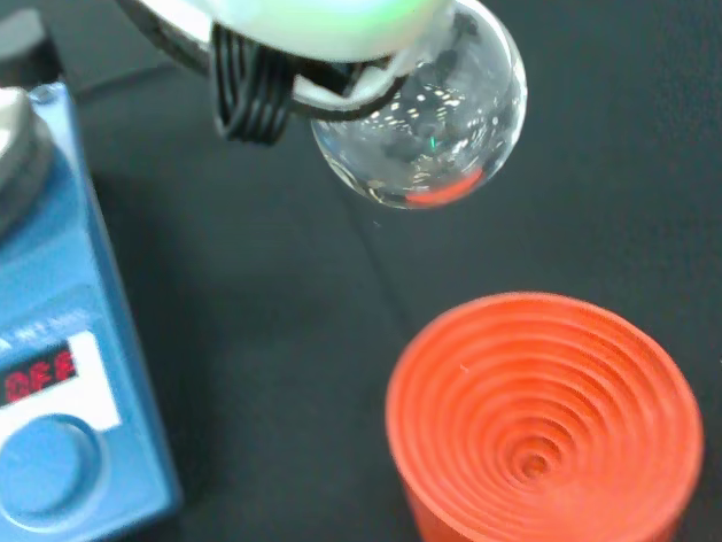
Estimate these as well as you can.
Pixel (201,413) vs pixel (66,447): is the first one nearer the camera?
No.
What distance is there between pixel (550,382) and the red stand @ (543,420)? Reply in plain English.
It comes to 14 millimeters.
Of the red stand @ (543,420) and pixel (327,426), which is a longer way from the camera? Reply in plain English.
The farther one is pixel (327,426).
